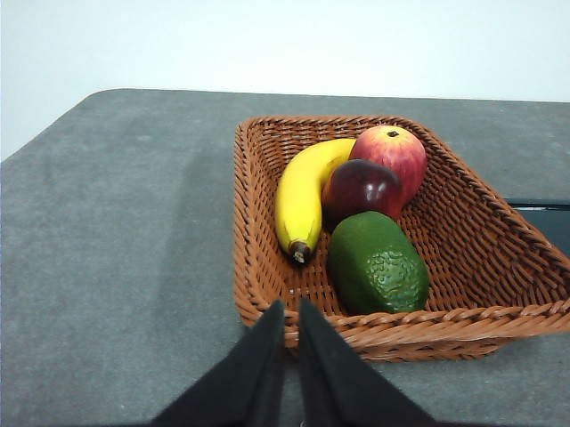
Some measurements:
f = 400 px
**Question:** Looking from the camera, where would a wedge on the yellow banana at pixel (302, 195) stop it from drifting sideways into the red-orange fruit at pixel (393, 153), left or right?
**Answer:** right

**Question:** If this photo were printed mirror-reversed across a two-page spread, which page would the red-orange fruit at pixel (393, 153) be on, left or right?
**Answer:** left

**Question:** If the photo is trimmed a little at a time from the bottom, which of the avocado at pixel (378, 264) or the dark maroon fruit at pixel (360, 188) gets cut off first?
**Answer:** the avocado

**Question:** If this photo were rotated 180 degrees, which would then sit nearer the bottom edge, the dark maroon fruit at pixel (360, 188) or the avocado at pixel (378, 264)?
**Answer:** the dark maroon fruit

